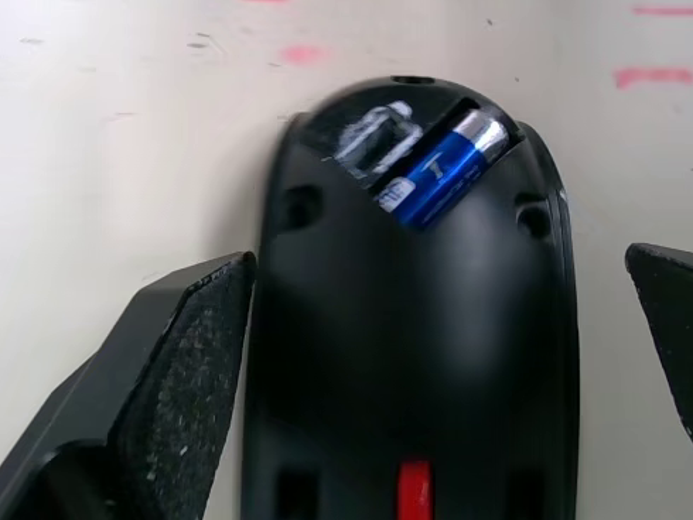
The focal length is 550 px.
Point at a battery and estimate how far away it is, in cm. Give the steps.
Position in the image: (420, 197)
Edges: (430, 152), (464, 191)
Apparent span = sqrt((464 - 430)**2 + (191 - 152)**2) = 52 px
Physical span ~ 1.0 cm
Depth = focal length * physical span / apparent span = 550 * 1.0 / 52 = 10.6 cm
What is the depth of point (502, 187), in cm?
10.8
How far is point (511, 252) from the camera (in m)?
0.10
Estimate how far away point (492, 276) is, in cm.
10.1
